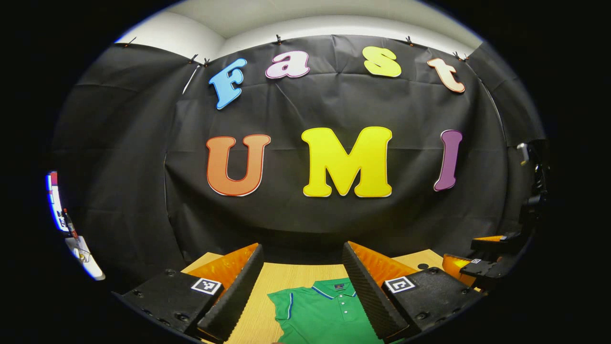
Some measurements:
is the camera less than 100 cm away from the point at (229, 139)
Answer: yes
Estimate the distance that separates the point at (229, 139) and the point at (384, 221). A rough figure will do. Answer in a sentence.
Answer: The point at (384, 221) lies at a distance from the point at (229, 139) of about 74 cm.
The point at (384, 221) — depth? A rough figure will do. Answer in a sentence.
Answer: The distance from the camera to the point at (384, 221) comes out to 53 cm.
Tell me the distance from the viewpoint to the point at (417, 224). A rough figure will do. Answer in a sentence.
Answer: Measured from the camera, the point at (417, 224) is 51 cm away.
